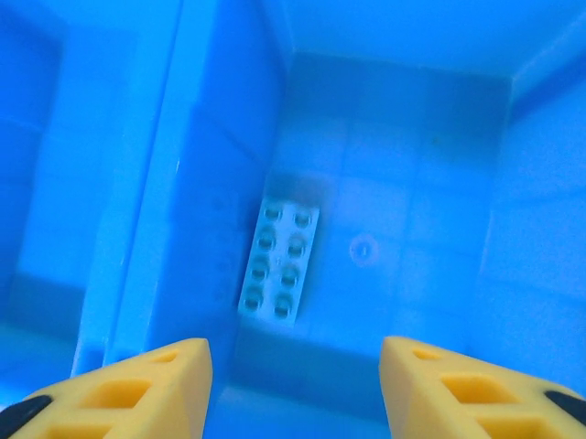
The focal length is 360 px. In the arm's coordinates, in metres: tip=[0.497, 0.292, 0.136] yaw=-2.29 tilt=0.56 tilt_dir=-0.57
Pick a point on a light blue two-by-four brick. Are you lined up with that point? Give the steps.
Light blue two-by-four brick: at (280, 263)
Spot straight below the gripper: (312, 300)
Gap right in the picture ≈ -0.015 m
Gap up in the picture ≈ 0.022 m
Picture right, in the arm's axes = (cos(yaw), sin(yaw)) = (cos(-2.29), sin(-2.29)) = (-0.659, -0.752)
Picture up, in the arm's axes = (-sin(yaw), cos(yaw)) = (0.752, -0.659)
Move = gap right * picture right + gap up * picture up = -0.015 * (-0.659, -0.752) + 0.022 * (0.752, -0.659) = (0.026, -0.003) m
Goal = tip + move = (0.497, 0.292) + (0.026, -0.003) = (0.523, 0.289) m
Length of the move = sqrt(0.026^2 + (-0.003)^2) = 0.026 m
Lined up (within 0.02 m)? 0.026 >= 0.02, so no
